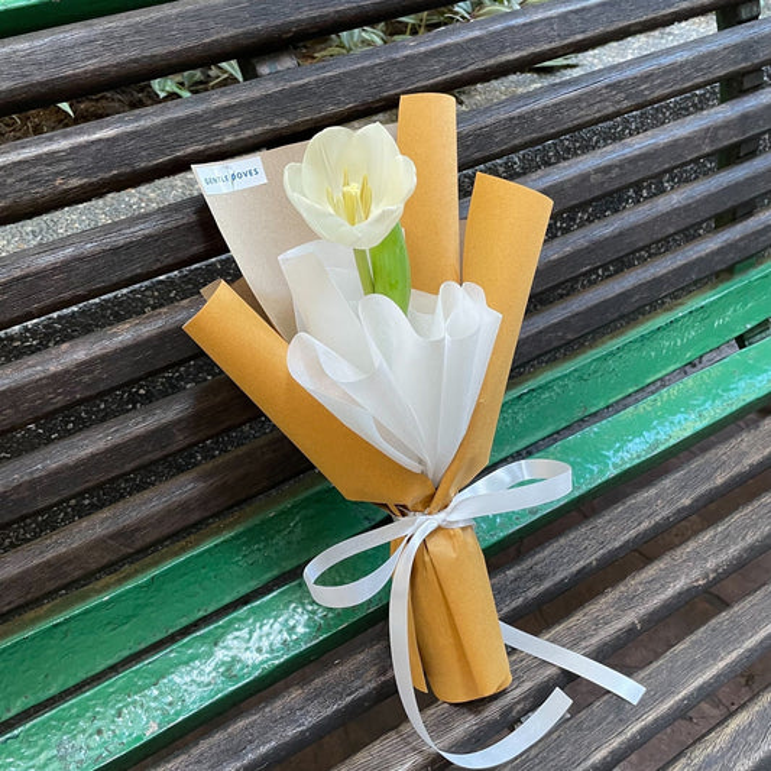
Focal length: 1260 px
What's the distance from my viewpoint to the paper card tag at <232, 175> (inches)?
30.0 in
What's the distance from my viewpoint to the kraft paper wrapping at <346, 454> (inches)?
29.8 in
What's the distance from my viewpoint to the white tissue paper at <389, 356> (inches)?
28.2 in
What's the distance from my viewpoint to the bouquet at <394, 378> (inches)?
28.1 in
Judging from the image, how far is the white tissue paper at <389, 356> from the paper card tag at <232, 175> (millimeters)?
153 mm
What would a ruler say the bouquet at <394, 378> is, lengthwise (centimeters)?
39.2 cm
